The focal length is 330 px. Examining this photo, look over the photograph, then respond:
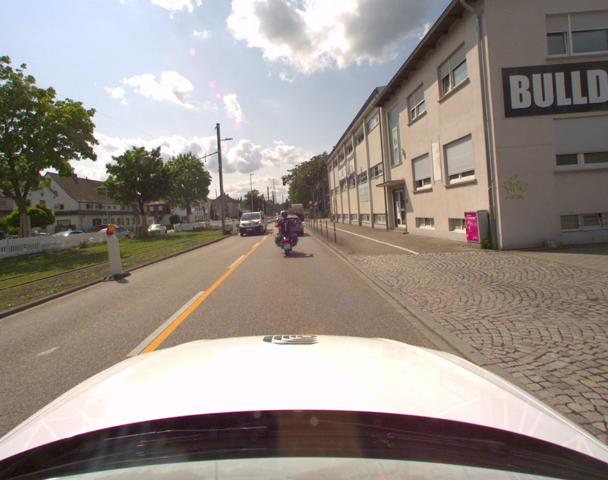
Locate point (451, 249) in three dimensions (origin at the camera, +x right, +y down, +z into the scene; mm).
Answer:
(4476, 255, 10439)

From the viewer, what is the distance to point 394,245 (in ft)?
41.5

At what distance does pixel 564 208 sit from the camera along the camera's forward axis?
9.78 m

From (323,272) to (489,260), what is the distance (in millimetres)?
4059

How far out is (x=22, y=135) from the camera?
19924mm

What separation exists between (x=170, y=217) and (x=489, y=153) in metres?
65.1

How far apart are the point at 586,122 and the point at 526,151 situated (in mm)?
1955

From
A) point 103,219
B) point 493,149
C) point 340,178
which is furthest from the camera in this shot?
point 103,219

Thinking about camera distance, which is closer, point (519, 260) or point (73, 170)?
point (519, 260)

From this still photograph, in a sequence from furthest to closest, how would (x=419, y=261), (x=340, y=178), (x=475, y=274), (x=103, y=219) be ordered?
(x=103, y=219) → (x=340, y=178) → (x=419, y=261) → (x=475, y=274)

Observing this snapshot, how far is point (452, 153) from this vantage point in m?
12.0

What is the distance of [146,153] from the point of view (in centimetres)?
3244

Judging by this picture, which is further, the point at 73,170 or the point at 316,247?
the point at 73,170

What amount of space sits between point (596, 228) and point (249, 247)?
1255 cm

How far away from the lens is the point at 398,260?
30.9 ft

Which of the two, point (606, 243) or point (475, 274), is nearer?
point (475, 274)

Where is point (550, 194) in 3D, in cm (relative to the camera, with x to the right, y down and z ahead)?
(694, -131, 969)

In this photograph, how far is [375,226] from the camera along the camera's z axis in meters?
23.3

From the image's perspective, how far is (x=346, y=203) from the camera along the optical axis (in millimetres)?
33717

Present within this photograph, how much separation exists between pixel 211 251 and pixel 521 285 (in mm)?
12764

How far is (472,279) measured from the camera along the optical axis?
659 cm

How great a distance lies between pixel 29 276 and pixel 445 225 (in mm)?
15059

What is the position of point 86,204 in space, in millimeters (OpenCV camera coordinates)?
(-36073, -5768, 51999)
